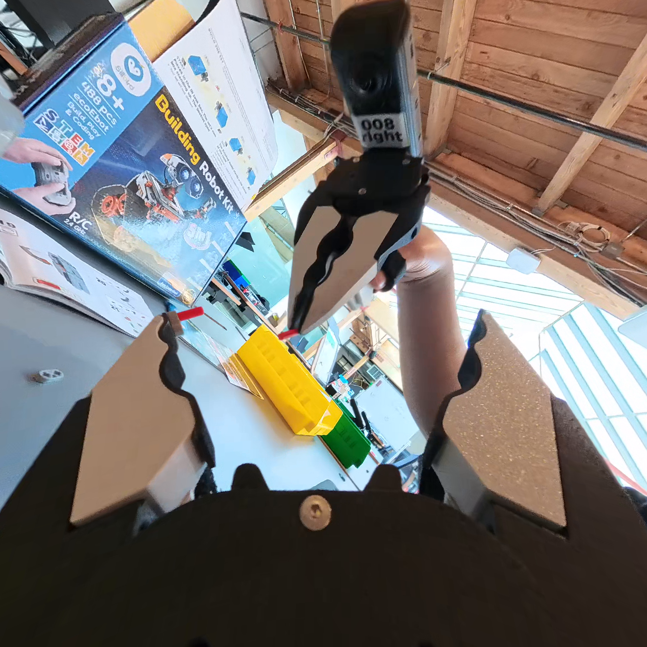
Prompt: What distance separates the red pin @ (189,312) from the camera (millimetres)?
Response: 136mm

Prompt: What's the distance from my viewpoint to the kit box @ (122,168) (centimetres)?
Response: 34.2cm

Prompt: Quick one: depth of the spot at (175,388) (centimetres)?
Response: 9.3cm

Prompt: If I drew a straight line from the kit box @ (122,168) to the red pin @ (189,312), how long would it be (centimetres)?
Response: 33.6cm

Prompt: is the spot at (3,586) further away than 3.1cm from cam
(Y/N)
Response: Y

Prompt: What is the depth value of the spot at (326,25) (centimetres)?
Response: 310.3cm

